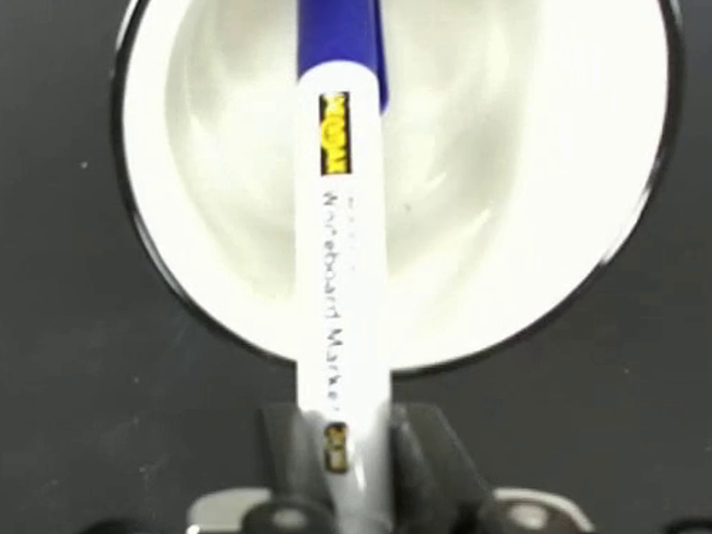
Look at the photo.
The estimated depth of the spot at column 317, row 88 from the camera is 19.0 cm.
In camera coordinates, the spot at column 7, row 303 has a depth of 27.1 cm.
The marker at column 341, row 239 is at a depth of 18.1 cm.
The marker at column 341, row 239 and the spot at column 76, row 215 are 11.2 cm apart.
Looking through the camera, the spot at column 76, row 215 is about 26.8 cm away.
In camera coordinates, the spot at column 553, row 473 has a depth of 30.8 cm.
The estimated depth of the spot at column 689, row 428 from the camera is 30.9 cm.
Along the camera's viewing axis, the spot at column 357, row 517 is 16.4 cm out.
